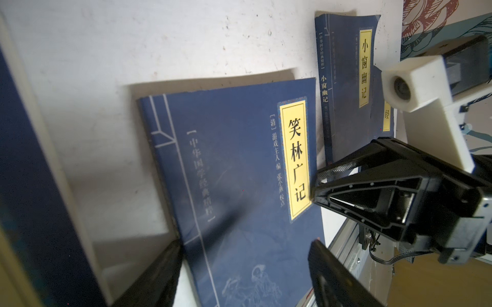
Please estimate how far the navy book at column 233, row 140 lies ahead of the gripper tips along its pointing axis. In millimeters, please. 32 mm
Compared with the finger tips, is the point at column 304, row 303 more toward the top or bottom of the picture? Bottom
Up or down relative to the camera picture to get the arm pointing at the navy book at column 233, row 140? Up
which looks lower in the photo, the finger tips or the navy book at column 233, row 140 The finger tips
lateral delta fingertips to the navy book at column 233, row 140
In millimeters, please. 6 mm to the left
